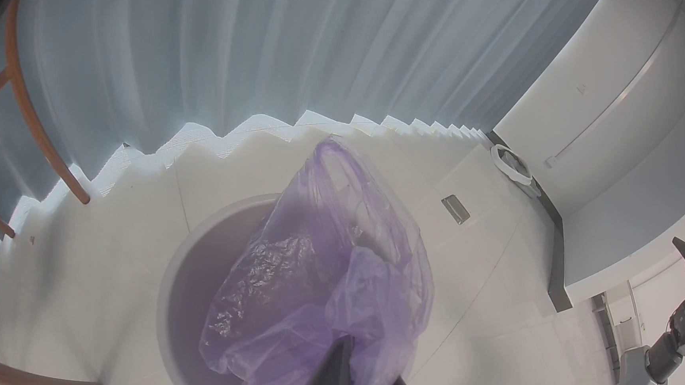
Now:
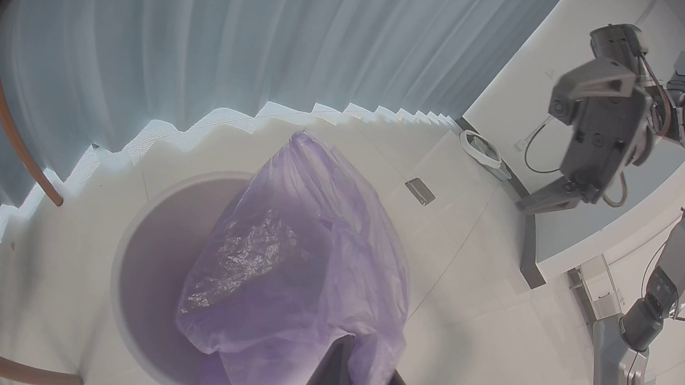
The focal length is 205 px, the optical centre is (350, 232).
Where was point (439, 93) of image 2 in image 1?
[473, 107]
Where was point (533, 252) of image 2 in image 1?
[562, 275]
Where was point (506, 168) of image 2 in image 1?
[536, 186]
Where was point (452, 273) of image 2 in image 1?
[485, 296]
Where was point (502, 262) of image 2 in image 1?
[531, 285]
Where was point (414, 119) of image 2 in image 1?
[447, 132]
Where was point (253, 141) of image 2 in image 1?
[291, 151]
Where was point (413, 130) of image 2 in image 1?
[446, 143]
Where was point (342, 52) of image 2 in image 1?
[384, 63]
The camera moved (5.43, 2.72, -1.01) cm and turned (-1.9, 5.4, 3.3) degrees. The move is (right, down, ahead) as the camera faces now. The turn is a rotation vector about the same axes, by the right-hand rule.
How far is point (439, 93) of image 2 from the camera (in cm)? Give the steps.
Match in image 1: (473, 107)
Lens distortion: too large to triangulate
Depth by eye ≈ 111.5 cm
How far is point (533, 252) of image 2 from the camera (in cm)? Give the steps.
Match in image 1: (562, 275)
Lens distortion: too large to triangulate
Depth by eye ≈ 89.5 cm
